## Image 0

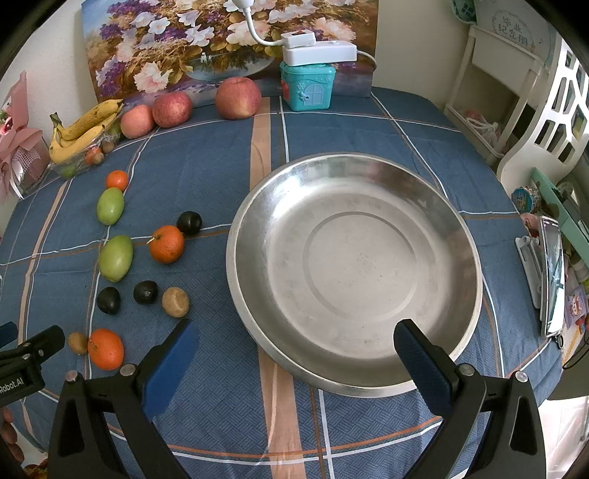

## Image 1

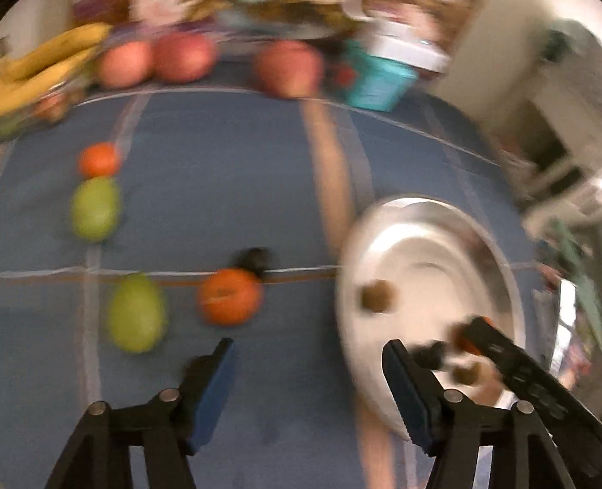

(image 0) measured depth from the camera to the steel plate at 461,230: 19.5 centimetres
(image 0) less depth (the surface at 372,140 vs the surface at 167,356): the surface at 167,356
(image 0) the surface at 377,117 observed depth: 35.7 centimetres
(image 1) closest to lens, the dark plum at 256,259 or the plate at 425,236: the dark plum
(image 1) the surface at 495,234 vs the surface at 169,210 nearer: the surface at 169,210
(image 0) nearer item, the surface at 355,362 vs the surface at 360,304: the surface at 355,362
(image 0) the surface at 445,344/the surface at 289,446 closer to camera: the surface at 289,446
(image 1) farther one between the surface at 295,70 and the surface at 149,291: the surface at 295,70
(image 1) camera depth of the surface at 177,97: 24.5 centimetres
